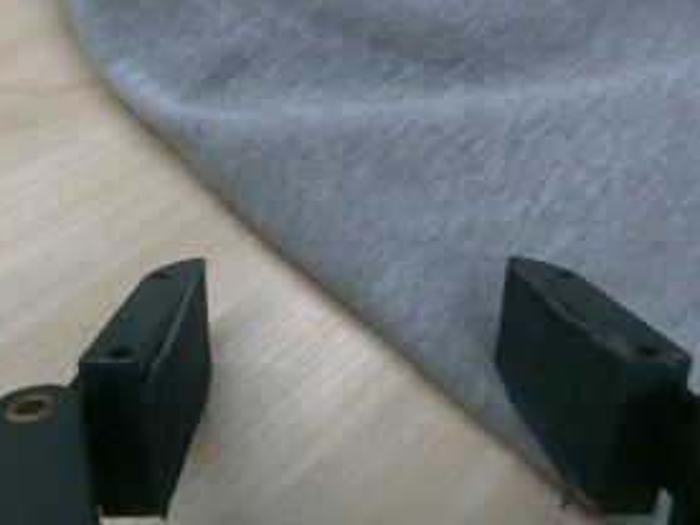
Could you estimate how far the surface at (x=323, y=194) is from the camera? Approximately 10.8 cm
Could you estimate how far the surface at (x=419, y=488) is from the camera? Approximately 10.0 cm
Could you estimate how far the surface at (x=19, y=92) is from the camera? Approximately 13.8 cm
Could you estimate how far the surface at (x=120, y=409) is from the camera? Approximately 6.4 cm
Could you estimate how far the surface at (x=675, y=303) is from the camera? Approximately 10.2 cm
